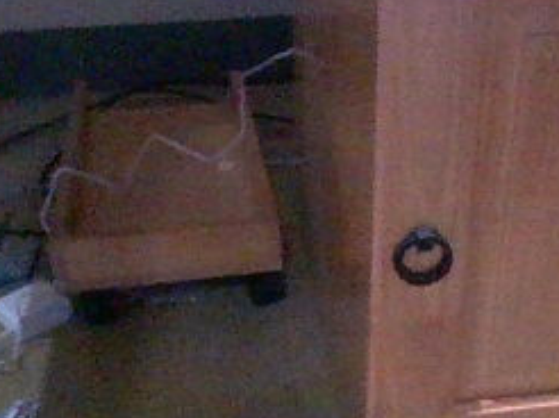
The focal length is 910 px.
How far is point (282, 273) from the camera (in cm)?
113.4
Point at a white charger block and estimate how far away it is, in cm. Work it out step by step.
Location: (37, 305)
Edge pixels: (3, 325), (62, 295)
Span in pixels = √((62 - 3)² + (325 - 295)²) = 66 px
Physical span ≈ 7.6 cm
Distance from the camera = focal length × physical span / span in pixels = 910 × 7.6 / 66 = 104.8 cm
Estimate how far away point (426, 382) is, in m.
0.660
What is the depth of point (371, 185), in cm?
59.4
